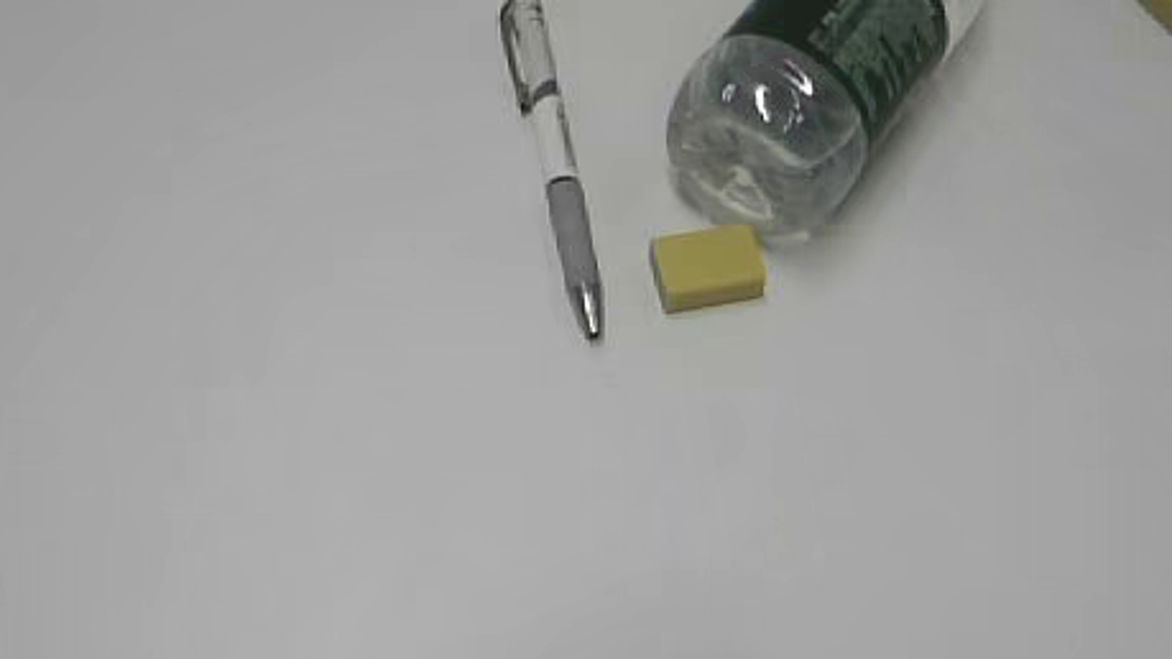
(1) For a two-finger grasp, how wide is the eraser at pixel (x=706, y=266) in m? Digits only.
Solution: 0.023
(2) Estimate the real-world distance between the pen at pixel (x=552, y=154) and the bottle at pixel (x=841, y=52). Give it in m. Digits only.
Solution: 0.094
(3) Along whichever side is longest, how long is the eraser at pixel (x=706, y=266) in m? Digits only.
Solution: 0.034
